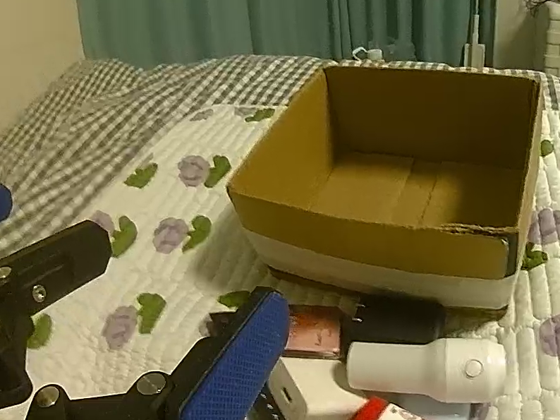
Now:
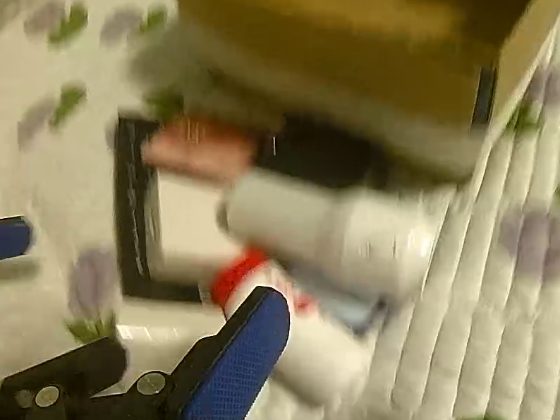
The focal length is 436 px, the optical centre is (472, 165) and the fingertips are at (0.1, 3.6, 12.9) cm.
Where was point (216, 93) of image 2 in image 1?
[282, 283]
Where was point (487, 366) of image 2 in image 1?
out of view
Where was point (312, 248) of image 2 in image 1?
[420, 386]
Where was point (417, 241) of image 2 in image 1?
[495, 361]
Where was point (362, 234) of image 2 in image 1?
[458, 367]
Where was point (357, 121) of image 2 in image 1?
[412, 289]
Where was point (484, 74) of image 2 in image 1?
[510, 242]
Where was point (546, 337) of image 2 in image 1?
out of view
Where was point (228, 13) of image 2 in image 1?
[289, 225]
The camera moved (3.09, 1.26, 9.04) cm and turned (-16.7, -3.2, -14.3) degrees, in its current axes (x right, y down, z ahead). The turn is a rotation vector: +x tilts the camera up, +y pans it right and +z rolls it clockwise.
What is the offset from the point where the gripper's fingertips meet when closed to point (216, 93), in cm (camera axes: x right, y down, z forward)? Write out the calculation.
In image 1: (282, 283)
Lens distortion: too large to triangulate
Depth: about 27.3 cm
Right of the camera: about -18.5 cm
Down from the camera: about -5.2 cm
From the fingertips = (right, down, depth) - fingertips = (-18.5, -5.2, 27.3) - (0.1, 3.6, 12.9) = (-18.6, -8.8, 14.4) cm
Between the fingers? no
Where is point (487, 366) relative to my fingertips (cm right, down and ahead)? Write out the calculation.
In image 1: out of view, so can't triangulate
Depth: about 18.7 cm
Right of the camera: about 0.7 cm
Down from the camera: about 9.3 cm
From the fingertips = (right, down, depth) - fingertips = (0.7, 9.3, 18.7) - (0.1, 3.6, 12.9) = (0.6, 5.7, 5.8) cm
Between the fingers? no
